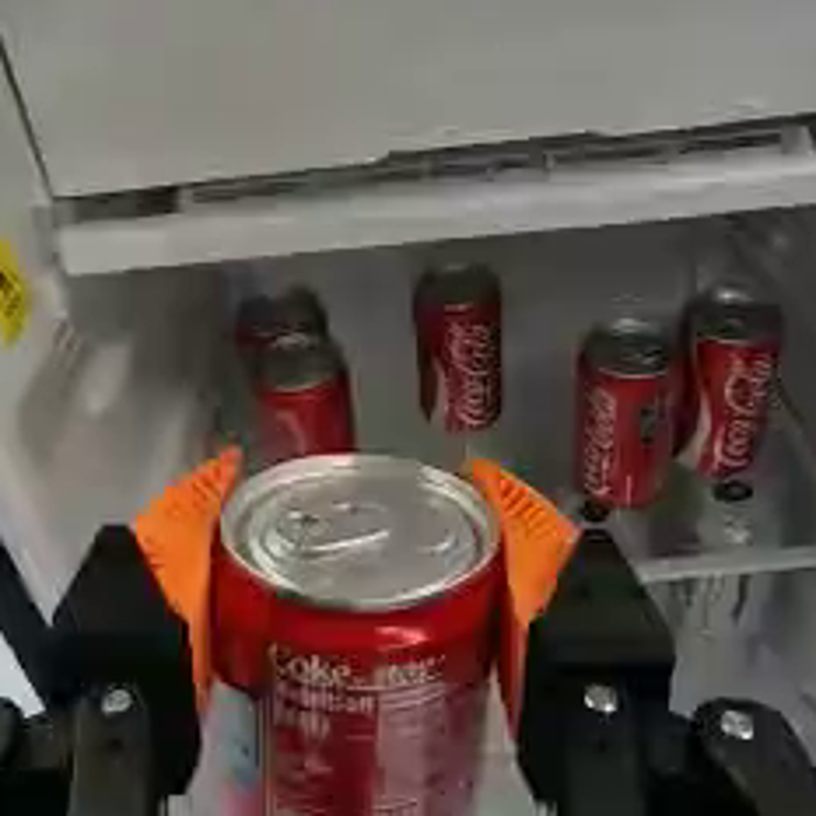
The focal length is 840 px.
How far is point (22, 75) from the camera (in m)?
0.282
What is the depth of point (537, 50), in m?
0.286
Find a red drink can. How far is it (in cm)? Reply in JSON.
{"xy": [733, 327], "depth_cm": 46.5}
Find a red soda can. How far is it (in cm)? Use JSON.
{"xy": [625, 372], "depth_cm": 47.3}
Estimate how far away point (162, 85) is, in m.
0.286
